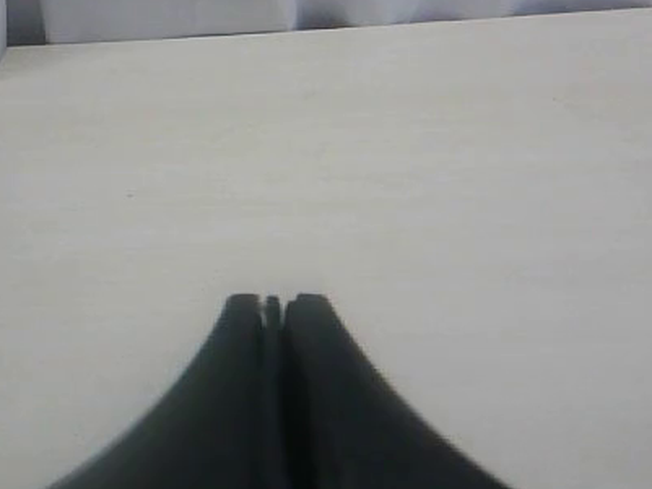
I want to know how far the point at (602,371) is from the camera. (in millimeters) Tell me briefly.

Somewhere near 365 mm.

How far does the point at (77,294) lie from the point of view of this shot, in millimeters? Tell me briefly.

Approximately 407 mm.

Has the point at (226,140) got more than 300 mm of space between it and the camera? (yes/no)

Yes

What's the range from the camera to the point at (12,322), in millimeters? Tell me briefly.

Depth: 393 mm.

